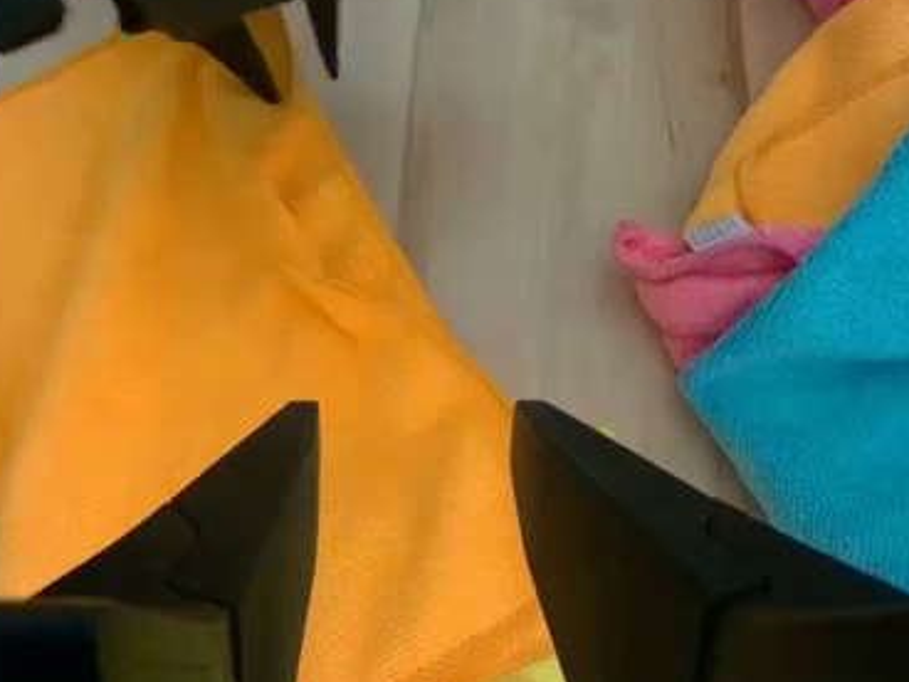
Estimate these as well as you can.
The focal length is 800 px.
With respect to the fingers, the orange microfiber towel at pixel (169, 287) is located on the left.
The lateral and vertical move bringing the gripper in line with the yellow cloth at pixel (860, 80) is 17.4 cm right and 2.8 cm up.
To be level with the yellow cloth at pixel (860, 80), the gripper must still advance 19.9 cm.
The gripper's remaining advance to be level with the orange microfiber towel at pixel (169, 287) is 19.1 cm.
